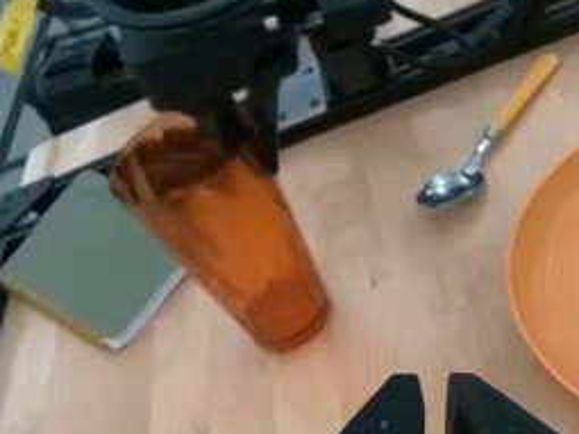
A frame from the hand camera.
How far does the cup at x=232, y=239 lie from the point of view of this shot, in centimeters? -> 42.7 cm
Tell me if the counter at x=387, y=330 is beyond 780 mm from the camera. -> no
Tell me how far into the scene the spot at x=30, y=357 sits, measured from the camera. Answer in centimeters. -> 62.3 cm
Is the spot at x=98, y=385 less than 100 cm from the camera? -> yes
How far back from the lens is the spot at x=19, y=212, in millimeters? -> 742 mm
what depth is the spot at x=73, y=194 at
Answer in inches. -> 27.9 in
